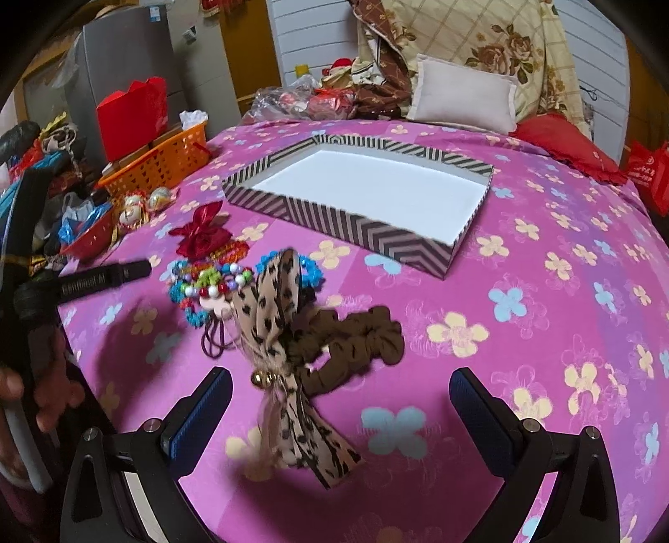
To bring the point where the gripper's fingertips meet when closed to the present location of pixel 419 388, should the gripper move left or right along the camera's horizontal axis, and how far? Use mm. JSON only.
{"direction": "right", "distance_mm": 51}

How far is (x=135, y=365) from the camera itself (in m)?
0.182

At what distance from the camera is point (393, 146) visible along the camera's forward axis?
1.178 feet

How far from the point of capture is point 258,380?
0.466 feet

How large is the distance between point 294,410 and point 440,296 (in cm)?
13.9

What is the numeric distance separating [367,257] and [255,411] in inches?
6.29

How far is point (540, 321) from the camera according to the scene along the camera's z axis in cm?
16.4

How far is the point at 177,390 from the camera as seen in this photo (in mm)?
165

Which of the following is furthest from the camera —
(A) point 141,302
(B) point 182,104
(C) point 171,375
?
(B) point 182,104

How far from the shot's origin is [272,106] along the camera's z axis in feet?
2.441

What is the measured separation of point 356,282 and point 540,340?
16.2 centimetres

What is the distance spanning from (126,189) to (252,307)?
1.744ft

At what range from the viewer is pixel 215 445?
136mm

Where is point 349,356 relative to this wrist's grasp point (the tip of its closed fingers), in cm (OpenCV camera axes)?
(0.6, -0.2, 1.9)

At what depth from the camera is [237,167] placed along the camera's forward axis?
0.483 metres

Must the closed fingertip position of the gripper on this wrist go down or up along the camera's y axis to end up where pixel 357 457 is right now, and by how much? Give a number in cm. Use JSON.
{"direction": "down", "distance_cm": 4.6}

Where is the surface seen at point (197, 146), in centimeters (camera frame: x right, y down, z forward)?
(-35.2, -38.1, 50.1)

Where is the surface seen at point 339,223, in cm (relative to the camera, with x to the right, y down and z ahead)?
(0.3, -7.0, 23.8)

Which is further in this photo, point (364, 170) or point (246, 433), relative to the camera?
point (364, 170)

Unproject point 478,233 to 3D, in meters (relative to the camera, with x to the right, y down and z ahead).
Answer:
(0.153, -0.069, 0.242)

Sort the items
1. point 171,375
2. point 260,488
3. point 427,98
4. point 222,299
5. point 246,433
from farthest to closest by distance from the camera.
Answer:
1. point 427,98
2. point 222,299
3. point 171,375
4. point 246,433
5. point 260,488

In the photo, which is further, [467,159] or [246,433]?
[467,159]

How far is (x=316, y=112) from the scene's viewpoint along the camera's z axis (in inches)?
30.90

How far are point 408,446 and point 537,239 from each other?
26.7 cm

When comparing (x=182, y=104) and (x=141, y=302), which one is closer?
(x=141, y=302)

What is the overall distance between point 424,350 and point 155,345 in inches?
9.10

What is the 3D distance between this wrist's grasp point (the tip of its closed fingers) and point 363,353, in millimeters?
25
